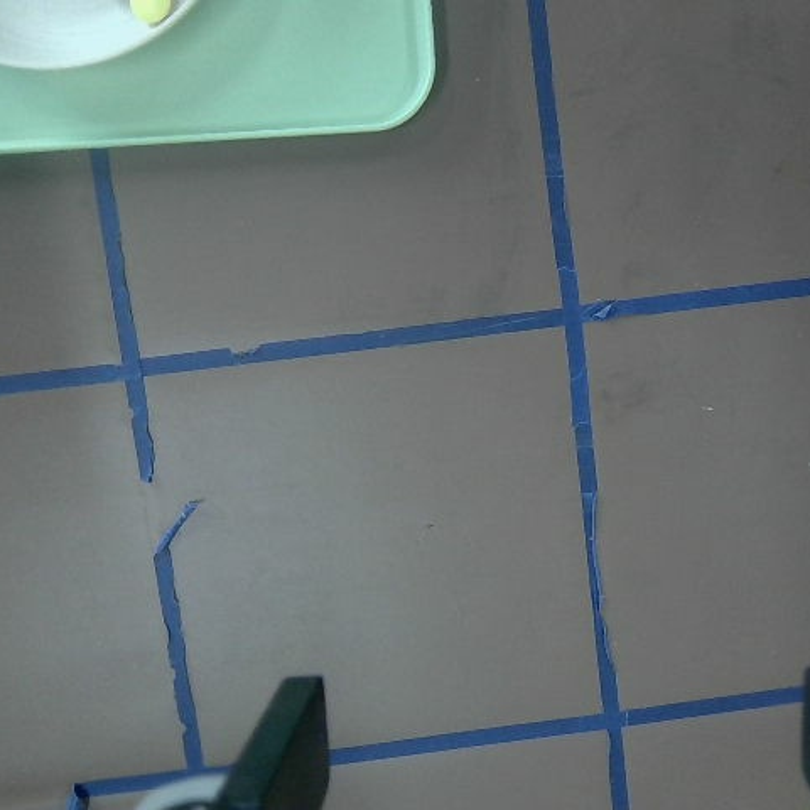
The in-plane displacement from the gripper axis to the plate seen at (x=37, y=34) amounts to 25.7 centimetres to the left and 22.6 centimetres up.
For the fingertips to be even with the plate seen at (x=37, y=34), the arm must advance 26.8 centimetres.
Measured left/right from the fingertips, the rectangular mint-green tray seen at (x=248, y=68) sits 14.9 centimetres to the left.
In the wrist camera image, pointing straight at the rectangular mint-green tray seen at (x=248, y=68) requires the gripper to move up.
